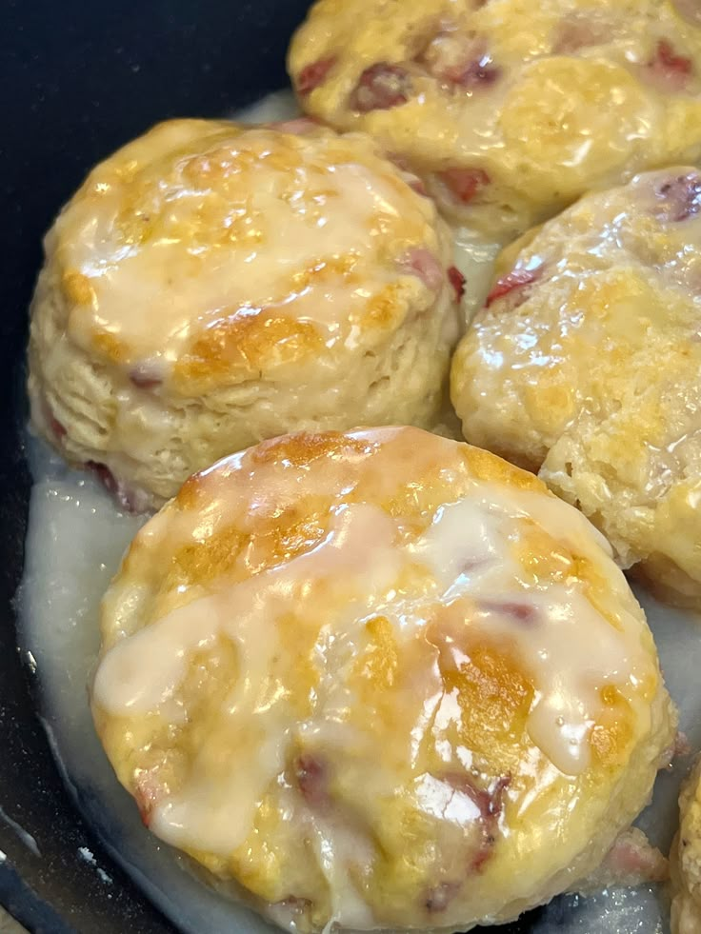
Would the baked dough near (x=378, y=685) go between two walls 3 cm apart? Yes or no?
No.
In this picture, how far from the camera is the baked dough near (x=378, y=685)?
I'd say 19.4 cm.
